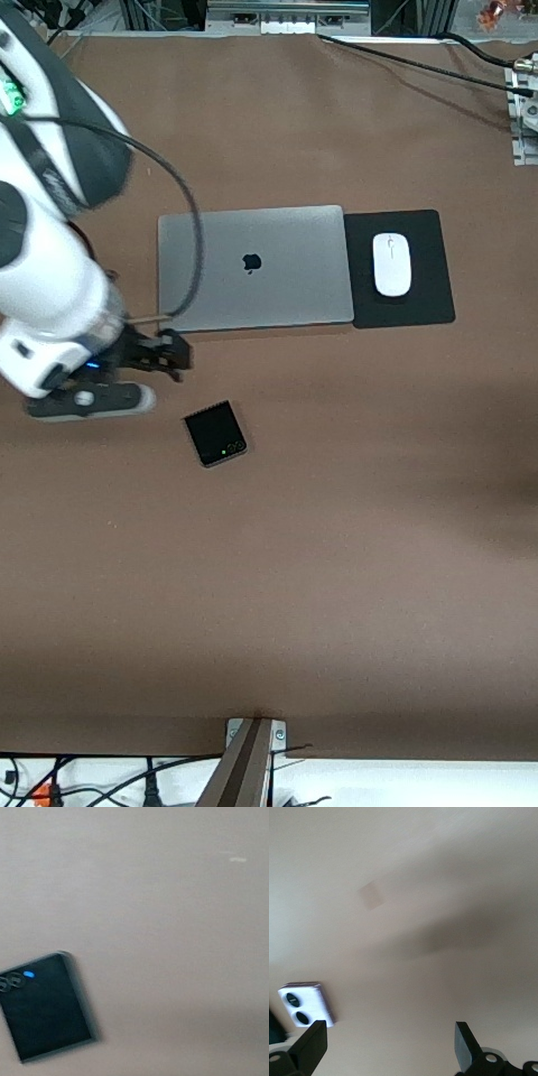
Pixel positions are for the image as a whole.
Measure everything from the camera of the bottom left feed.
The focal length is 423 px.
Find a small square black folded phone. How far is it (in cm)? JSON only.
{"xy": [43, 1006], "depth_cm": 36.3}
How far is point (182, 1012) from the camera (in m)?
0.352
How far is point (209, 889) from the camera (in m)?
0.336
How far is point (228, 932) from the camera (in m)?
0.338
